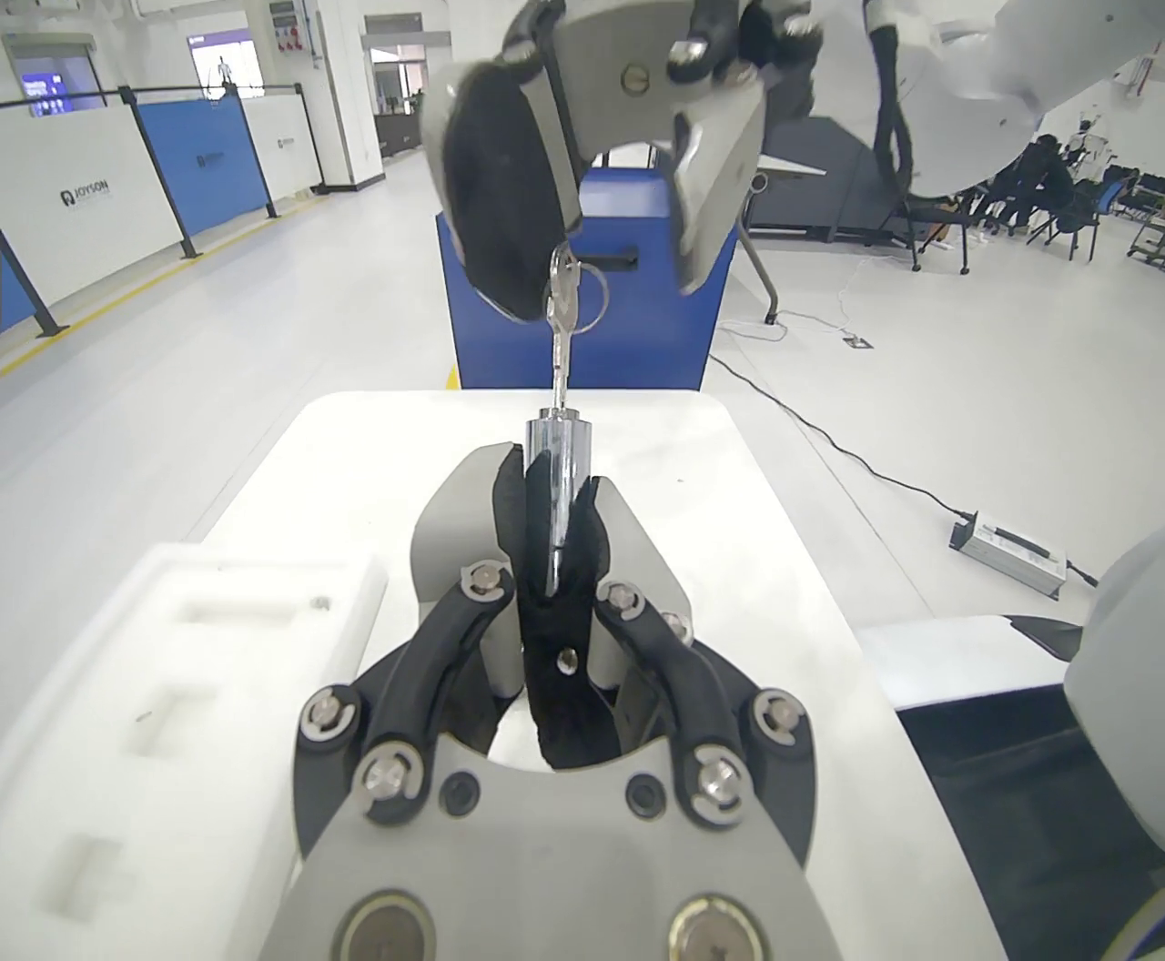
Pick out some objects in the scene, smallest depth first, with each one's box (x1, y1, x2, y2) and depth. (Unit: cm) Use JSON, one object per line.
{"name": "white foam tray", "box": [0, 545, 387, 961], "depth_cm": 22.4}
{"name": "blue barrier panel", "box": [437, 168, 735, 389], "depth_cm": 66.5}
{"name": "silver power adapter", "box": [950, 512, 1068, 600], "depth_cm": 111.6}
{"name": "blue barrier panel", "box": [140, 96, 267, 235], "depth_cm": 336.6}
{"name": "white barrier panel", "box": [241, 95, 322, 200], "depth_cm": 415.2}

